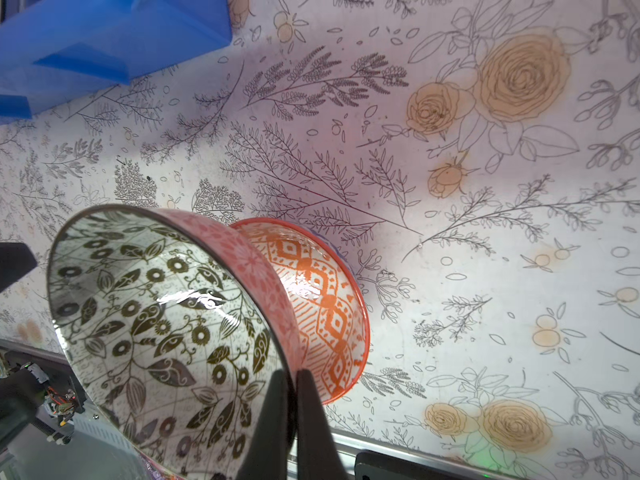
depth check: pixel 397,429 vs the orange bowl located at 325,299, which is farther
Looks like pixel 397,429.
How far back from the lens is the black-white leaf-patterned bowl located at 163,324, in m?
Roughly 0.144 m.
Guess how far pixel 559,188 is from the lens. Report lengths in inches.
About 6.2 in.
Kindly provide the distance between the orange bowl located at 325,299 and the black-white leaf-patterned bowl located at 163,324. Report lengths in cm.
Looks like 10.5 cm.
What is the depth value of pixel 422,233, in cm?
It's about 18.3 cm away.
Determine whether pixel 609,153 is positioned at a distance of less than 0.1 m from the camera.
nope
